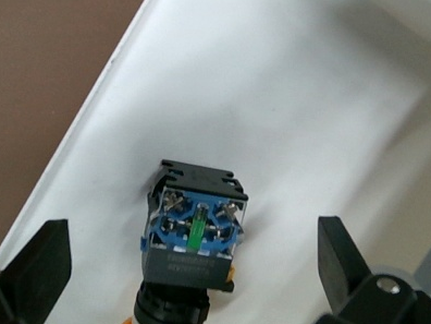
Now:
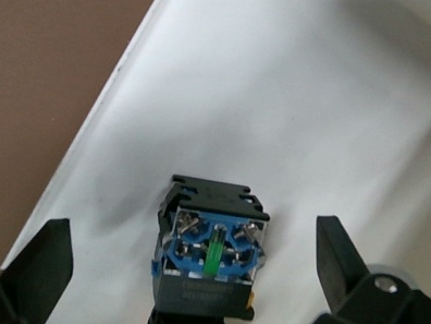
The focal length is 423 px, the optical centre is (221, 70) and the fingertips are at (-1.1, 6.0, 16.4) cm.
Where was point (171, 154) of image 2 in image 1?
[160, 140]
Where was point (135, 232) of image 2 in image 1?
[126, 211]
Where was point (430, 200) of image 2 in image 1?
[404, 188]
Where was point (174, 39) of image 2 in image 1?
[164, 35]
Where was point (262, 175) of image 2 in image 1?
[245, 161]
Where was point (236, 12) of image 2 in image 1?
[224, 12]
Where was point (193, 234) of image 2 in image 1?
[178, 212]
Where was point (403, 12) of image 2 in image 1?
[383, 16]
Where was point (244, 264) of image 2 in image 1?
[224, 240]
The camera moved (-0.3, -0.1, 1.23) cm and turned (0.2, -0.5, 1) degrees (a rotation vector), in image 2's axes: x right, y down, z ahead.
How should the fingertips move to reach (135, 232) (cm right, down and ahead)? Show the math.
Same point in image 1: (126, 211)
Lens distortion: small, but the point shifts too little to triangulate reliably
Estimated depth ≈ 17.1 cm
Right of the camera = (x - centre x) * depth / focal length = (135 - 221) * 17.1 / 423 = -3.5 cm
Down from the camera = (y - centre y) * depth / focal length = (232 - 70) * 17.1 / 423 = 6.5 cm
Offset = (right, down, depth) - fingertips = (-3.5, 6.5, 17.1) - (-1.1, 6.0, 16.4) = (-2.4, 0.5, 0.7) cm
Would closing now pinch that exact spot? maybe
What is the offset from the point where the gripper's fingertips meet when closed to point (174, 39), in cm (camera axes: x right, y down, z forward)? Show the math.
Same point in image 1: (164, 35)
Lens distortion: small
Without the rotation = (164, 35) rotated by (-0.2, 0.5, -1) degrees = (167, 37)
Shift in x = 167 - 174 = -7 px, too small to triangulate
Estimated depth ≈ 15.4 cm
Right of the camera = (x - centre x) * depth / focal length = (174 - 221) * 15.4 / 423 = -1.7 cm
Down from the camera = (y - centre y) * depth / focal length = (39 - 70) * 15.4 / 423 = -1.1 cm
Offset = (right, down, depth) - fingertips = (-1.7, -1.1, 15.4) - (-1.1, 6.0, 16.4) = (-0.6, -7.1, -1.0) cm
Would closing now pinch that exact spot? no
